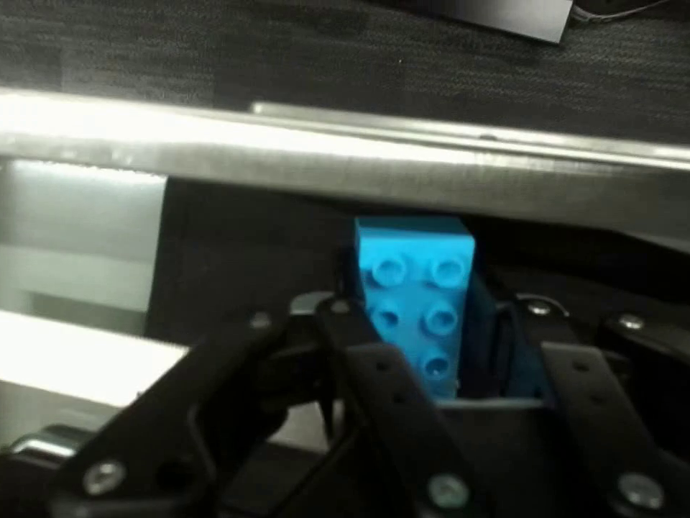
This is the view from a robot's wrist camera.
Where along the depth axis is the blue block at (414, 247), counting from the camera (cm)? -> roughly 14.5 cm
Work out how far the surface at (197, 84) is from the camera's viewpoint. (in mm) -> roughly 917 mm
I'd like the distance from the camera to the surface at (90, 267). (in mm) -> roughly 225 mm
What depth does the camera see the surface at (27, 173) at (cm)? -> roughly 21.9 cm
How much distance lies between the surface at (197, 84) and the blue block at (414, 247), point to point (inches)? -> roughly 34.5 in
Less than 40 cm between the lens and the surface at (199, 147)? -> yes
